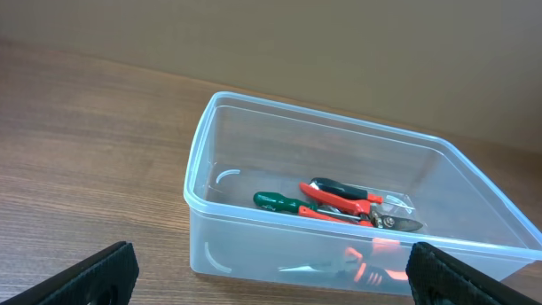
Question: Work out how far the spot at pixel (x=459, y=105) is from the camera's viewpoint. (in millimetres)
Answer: 653 millimetres.

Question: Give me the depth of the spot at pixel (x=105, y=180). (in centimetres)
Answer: 31.6 centimetres.

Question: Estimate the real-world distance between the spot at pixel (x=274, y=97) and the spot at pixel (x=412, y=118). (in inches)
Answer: 13.1 inches.

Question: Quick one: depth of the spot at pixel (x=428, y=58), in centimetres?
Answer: 58.6 centimetres.

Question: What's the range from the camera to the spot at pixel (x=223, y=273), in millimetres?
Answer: 251 millimetres.

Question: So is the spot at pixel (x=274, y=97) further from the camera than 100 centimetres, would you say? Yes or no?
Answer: No.

